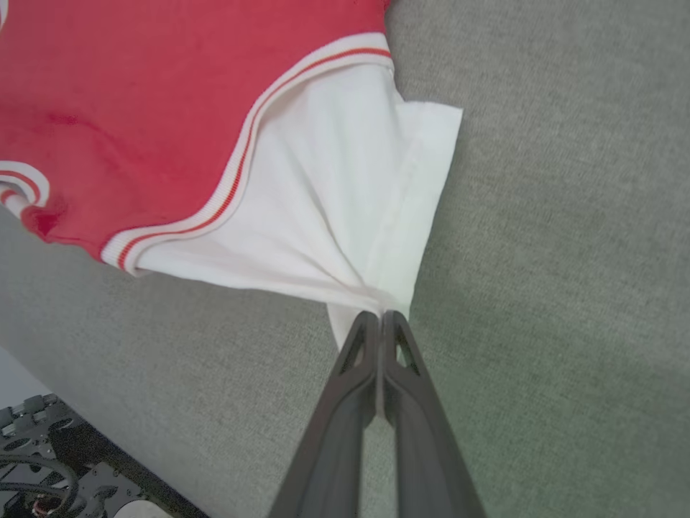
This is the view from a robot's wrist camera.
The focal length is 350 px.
The distance from the camera to pixel column 374, row 76 comes out to 0.179 meters.
Measured in 3D, the distance from pixel column 543, row 49 to pixel column 325, row 75 is 0.116 meters.
Pixel column 374, row 76 and pixel column 650, row 55 are 0.141 meters apart.
